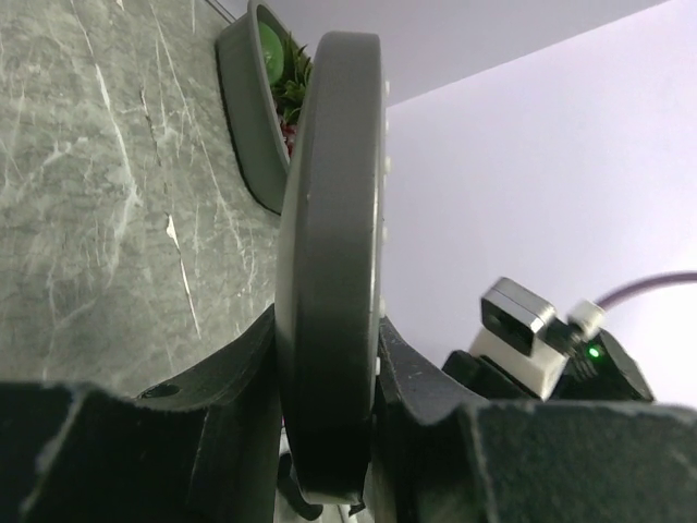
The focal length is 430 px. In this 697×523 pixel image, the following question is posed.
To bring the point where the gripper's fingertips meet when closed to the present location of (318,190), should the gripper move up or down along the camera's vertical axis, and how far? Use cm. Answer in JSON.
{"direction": "up", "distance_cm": 3.1}

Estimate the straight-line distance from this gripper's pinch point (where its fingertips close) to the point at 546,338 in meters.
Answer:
0.170

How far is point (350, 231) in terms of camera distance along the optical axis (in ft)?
0.244

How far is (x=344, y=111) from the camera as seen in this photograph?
0.267 ft

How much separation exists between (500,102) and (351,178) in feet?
2.966

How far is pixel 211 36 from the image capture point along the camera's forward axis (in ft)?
1.574

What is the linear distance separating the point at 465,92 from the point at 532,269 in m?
0.391

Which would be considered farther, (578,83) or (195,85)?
(578,83)

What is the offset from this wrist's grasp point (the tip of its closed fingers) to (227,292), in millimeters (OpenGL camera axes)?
(-99, -7, -225)

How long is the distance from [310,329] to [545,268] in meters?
0.860

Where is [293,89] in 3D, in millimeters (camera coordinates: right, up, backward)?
(-67, 219, -533)

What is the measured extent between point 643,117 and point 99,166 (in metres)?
0.910

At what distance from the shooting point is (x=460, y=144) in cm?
88.8

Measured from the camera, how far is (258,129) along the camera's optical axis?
433mm

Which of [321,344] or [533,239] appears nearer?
[321,344]

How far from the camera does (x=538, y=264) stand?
0.841m

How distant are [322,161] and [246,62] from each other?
0.422m

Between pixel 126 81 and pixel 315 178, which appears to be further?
pixel 126 81

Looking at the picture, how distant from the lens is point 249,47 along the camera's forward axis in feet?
1.440

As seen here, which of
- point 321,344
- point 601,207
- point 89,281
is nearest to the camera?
point 321,344

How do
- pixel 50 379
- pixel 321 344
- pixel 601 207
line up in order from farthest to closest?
pixel 601 207 > pixel 50 379 > pixel 321 344

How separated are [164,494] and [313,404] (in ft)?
0.102

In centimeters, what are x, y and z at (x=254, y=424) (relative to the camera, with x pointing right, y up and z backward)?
(-1.8, -3.1, -8.2)

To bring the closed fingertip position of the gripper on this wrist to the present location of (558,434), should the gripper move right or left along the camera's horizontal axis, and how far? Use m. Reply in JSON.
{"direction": "right", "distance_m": 0.022}

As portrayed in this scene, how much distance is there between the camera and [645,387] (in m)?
0.297

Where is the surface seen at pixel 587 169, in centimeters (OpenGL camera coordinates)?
(46.6, 18.4, -81.8)

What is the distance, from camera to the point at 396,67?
790mm
